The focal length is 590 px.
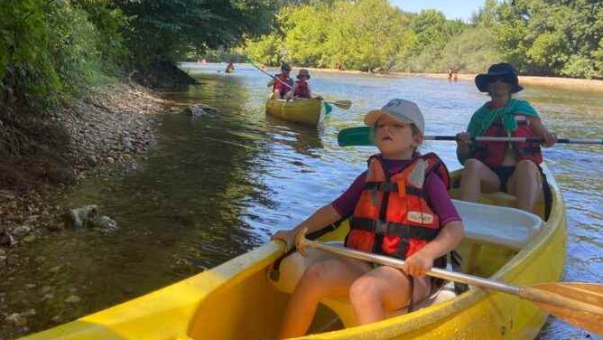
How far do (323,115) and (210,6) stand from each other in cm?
764

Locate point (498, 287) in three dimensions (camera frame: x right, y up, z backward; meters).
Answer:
(0.87, -0.52, -2.66)

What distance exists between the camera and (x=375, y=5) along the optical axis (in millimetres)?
68267

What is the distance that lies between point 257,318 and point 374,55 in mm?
63089

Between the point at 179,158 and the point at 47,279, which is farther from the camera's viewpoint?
the point at 179,158

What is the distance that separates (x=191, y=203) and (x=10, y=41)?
7.27 feet

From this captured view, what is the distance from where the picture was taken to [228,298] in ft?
8.99

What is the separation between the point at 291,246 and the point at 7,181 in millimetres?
3122

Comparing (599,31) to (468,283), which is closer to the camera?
(468,283)

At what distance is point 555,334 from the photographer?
373 cm

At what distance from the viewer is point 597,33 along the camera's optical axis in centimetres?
4718

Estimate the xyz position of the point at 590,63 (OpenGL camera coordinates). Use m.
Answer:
(22.74, 8.35, -47.20)

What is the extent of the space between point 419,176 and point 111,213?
319 cm

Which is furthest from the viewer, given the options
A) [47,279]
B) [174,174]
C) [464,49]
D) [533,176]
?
[464,49]

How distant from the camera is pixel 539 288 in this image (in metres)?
2.73

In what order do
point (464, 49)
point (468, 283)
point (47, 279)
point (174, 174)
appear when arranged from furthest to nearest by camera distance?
point (464, 49) → point (174, 174) → point (47, 279) → point (468, 283)

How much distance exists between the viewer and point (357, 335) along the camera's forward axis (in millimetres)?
2172

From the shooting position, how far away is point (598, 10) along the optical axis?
155 ft

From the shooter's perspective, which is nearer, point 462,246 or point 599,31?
point 462,246

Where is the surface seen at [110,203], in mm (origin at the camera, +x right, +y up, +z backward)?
(-1725, -306, -5337)

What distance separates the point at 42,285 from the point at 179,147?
5165 millimetres

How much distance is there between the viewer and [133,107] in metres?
12.3

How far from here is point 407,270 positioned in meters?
2.62
